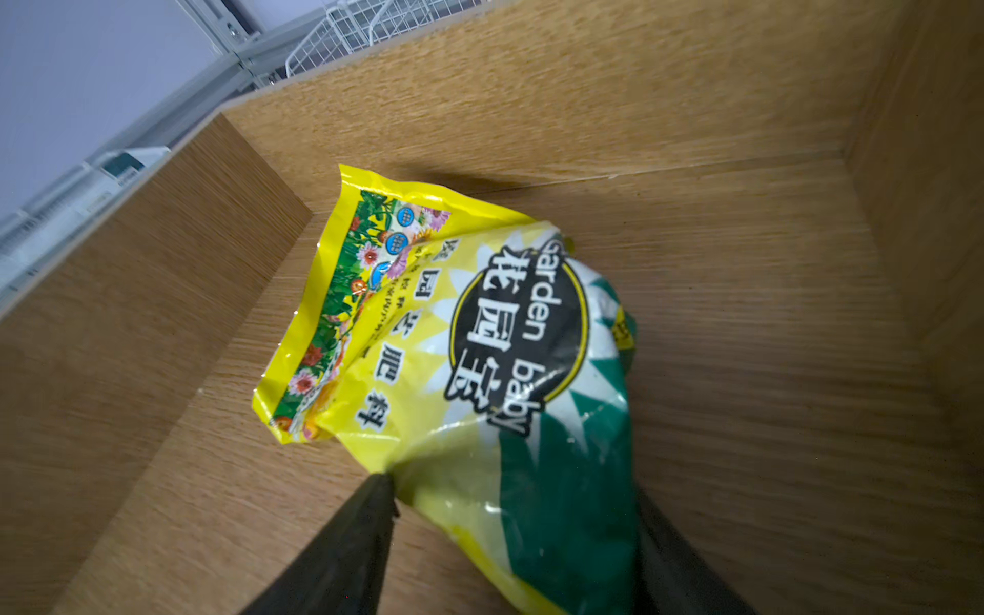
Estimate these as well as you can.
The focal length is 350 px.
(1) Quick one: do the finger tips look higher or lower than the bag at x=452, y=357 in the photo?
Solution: lower
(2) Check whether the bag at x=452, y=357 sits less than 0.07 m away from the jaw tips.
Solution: yes
